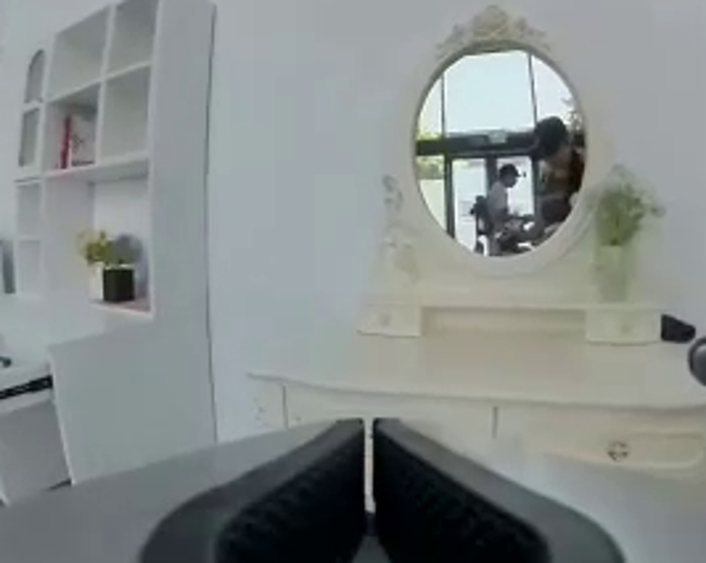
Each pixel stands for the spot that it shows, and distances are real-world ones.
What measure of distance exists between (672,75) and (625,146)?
240 mm

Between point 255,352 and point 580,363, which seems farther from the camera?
point 255,352

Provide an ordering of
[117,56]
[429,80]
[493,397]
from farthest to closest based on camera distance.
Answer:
[117,56] → [429,80] → [493,397]

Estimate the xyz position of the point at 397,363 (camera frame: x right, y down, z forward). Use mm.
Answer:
(88, 164, 789)

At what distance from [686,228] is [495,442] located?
2.330 feet

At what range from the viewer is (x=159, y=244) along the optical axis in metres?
1.153

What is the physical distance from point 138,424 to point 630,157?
5.080ft

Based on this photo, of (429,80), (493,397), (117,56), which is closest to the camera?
(493,397)

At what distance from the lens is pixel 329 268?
1.165 meters

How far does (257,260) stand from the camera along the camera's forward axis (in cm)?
126.4

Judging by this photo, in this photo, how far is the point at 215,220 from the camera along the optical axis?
1.319 metres

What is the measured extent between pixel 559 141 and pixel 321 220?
692 mm

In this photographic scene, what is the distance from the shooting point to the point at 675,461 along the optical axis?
20.19 inches

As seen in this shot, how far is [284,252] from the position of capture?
1221 millimetres

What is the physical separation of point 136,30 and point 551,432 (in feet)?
5.546

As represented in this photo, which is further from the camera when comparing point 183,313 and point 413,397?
point 183,313

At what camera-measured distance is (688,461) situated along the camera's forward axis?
0.504 m

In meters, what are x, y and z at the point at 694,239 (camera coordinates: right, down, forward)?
(0.840, -0.076, 0.795)

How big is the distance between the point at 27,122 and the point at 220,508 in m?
2.075

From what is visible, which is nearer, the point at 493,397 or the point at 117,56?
the point at 493,397

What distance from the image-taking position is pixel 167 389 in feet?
4.015

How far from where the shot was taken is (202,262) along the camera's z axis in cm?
133.3

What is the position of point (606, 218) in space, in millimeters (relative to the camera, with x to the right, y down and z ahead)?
(566, -127, 785)
